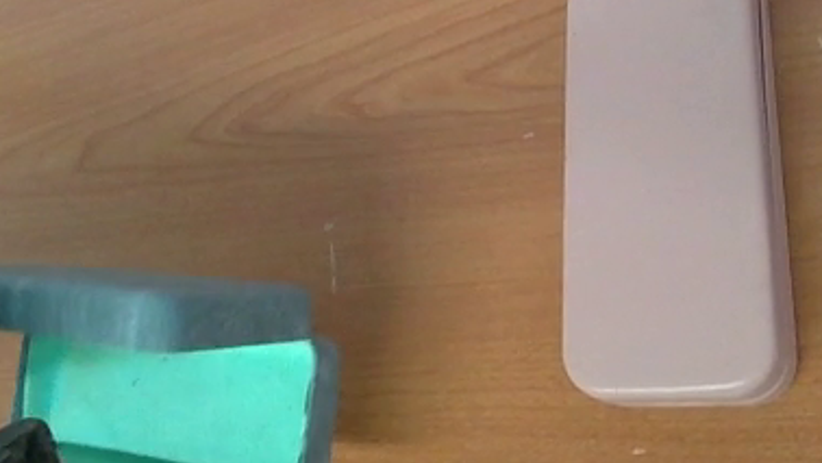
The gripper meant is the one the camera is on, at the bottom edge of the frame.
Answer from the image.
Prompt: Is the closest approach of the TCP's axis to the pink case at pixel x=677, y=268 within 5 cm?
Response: no

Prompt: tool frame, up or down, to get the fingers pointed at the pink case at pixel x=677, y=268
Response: down

